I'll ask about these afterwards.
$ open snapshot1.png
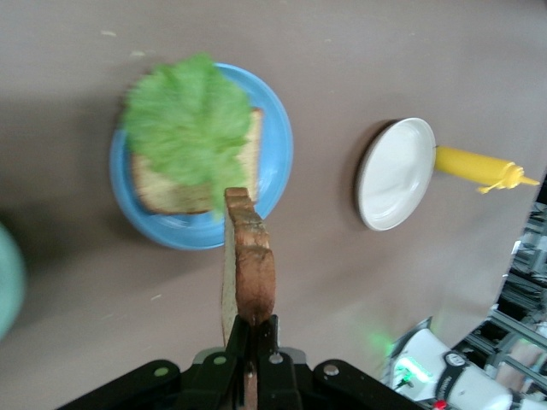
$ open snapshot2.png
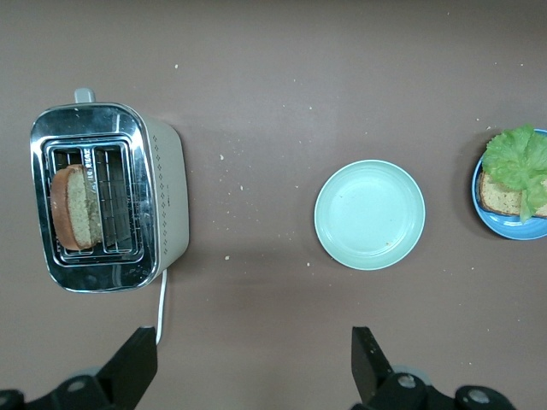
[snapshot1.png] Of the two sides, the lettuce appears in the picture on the left.
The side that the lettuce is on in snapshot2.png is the right.
